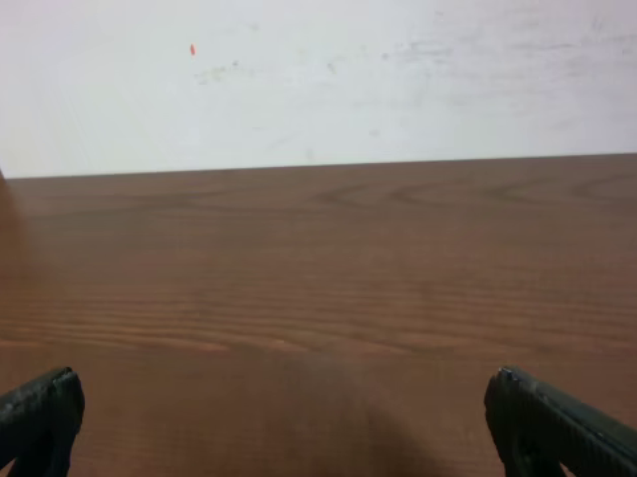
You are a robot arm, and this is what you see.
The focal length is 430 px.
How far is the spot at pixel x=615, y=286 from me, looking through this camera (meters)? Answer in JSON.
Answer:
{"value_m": 0.365}
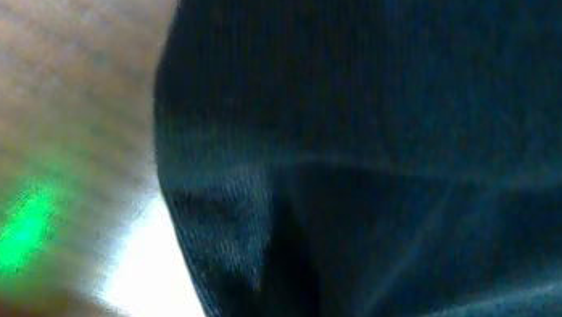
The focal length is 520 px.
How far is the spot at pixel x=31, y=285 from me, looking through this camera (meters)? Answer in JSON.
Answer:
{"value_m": 0.107}
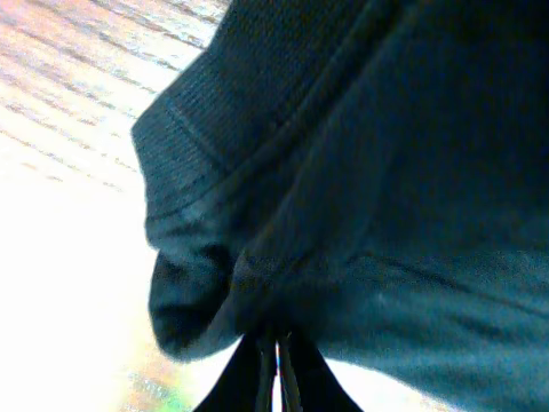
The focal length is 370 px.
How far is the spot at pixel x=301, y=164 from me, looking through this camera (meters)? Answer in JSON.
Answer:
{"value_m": 0.075}
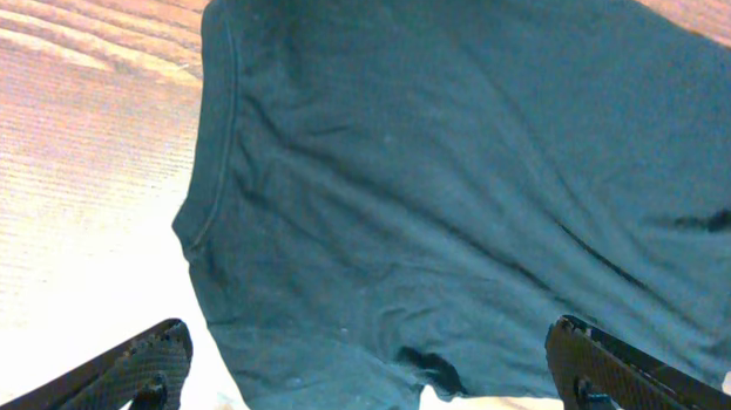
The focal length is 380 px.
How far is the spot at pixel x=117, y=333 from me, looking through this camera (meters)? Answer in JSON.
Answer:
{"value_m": 0.286}
